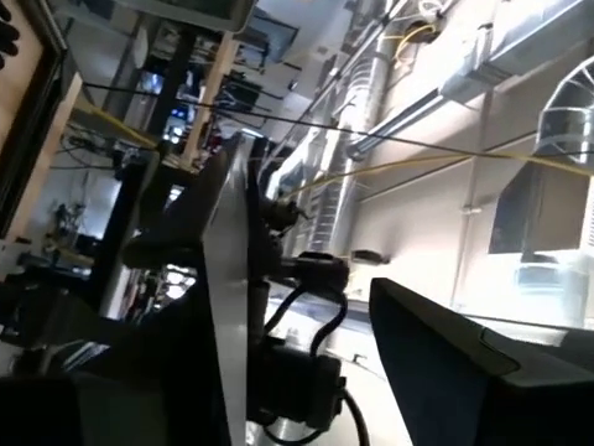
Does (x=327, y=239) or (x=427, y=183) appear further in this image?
(x=327, y=239)

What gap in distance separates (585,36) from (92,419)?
324.0cm

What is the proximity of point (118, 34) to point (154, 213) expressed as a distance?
1.070 meters

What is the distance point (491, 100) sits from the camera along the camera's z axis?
334.0 centimetres

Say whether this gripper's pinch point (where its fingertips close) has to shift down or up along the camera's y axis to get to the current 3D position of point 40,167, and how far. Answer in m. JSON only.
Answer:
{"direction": "up", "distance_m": 0.113}

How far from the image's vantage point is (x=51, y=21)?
1.682 ft

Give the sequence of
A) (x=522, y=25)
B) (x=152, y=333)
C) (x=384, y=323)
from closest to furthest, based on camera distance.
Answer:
(x=152, y=333) → (x=384, y=323) → (x=522, y=25)

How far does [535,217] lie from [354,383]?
7.788 feet

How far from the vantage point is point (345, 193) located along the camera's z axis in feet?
15.280

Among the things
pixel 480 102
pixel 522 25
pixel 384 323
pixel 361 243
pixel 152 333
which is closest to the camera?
pixel 152 333

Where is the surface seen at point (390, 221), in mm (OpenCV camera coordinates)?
(914, -17, 4074)

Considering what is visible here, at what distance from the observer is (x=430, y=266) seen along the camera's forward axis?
10.974 feet

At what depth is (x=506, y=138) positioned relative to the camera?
3072 millimetres

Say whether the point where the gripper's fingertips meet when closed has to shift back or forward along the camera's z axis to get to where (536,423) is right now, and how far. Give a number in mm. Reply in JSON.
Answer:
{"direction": "back", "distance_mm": 56}

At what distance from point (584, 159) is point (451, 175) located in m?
1.484

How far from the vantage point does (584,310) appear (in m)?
1.906

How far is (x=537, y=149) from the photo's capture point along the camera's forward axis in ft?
7.191

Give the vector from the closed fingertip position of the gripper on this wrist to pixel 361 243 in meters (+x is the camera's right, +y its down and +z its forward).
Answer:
(0.679, 0.199, 4.247)

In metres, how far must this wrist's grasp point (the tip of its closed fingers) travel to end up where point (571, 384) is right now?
0.068

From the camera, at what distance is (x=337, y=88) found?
4856 mm

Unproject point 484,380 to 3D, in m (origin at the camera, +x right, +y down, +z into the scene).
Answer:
(0.028, 0.024, 0.063)

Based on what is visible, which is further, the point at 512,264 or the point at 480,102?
the point at 480,102

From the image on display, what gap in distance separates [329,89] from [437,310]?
16.742ft

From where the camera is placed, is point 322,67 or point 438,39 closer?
point 438,39

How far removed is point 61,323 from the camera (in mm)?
515

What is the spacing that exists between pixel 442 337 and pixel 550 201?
2.264 metres

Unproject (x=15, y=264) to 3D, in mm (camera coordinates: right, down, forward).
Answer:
(-461, 68, 613)
